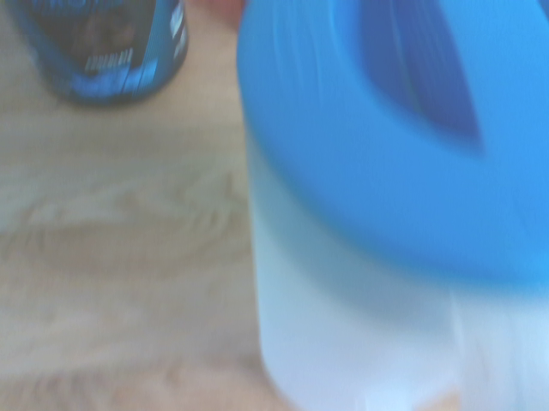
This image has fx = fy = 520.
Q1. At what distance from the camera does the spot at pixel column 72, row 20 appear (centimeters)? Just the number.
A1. 33

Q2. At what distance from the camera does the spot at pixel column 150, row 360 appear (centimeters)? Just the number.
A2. 31

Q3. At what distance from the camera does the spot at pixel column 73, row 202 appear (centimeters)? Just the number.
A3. 37

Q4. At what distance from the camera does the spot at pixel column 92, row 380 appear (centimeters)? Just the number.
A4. 31

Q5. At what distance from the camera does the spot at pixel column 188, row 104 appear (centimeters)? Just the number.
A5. 41

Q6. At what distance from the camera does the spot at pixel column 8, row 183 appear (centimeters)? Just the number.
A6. 37

